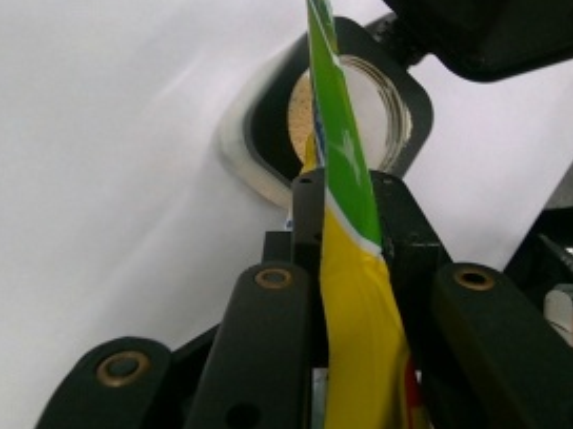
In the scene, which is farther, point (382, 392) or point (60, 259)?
point (60, 259)

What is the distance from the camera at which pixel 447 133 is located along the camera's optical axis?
312mm

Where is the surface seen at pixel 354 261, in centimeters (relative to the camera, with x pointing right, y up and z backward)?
(1.2, -0.8, -8.2)

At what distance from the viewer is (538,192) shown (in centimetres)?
34.3

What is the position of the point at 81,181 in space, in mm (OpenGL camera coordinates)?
(-105, 17, -236)

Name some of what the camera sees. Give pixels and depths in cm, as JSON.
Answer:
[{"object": "open container", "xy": [380, 108], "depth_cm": 20.7}]

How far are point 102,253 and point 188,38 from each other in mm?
124

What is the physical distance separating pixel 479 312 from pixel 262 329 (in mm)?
32

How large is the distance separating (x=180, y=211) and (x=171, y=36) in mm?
95

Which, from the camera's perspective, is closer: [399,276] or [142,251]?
[399,276]

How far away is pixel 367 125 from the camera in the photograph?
20.9cm

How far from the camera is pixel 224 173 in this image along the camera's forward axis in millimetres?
261

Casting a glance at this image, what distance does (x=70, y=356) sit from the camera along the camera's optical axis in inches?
9.51

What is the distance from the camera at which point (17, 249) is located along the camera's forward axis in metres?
0.23

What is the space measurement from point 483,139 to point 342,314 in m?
0.29

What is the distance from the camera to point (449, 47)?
0.620 feet

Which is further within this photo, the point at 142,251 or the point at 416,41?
the point at 142,251

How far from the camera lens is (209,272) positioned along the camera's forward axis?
26.3 centimetres
